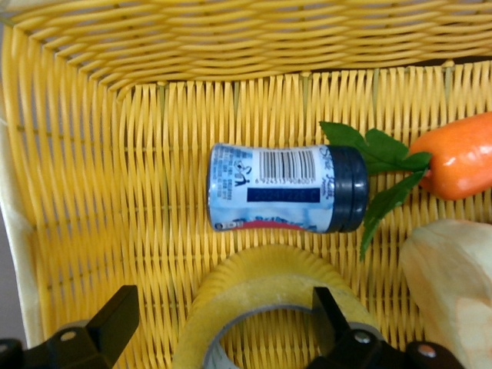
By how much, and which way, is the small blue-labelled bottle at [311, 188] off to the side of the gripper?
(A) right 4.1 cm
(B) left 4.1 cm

(A) right 4.1 cm

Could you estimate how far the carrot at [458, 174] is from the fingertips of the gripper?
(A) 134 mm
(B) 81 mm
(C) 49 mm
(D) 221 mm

(A) 134 mm

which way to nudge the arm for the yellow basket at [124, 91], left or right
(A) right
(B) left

(B) left

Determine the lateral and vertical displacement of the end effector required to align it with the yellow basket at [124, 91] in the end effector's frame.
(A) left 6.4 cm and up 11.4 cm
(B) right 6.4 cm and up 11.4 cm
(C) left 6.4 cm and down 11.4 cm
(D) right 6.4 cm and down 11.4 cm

(A) left 6.4 cm and up 11.4 cm

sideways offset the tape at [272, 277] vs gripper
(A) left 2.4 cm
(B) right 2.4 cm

(B) right 2.4 cm

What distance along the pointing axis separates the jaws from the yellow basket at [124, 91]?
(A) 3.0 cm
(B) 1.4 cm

(A) 3.0 cm

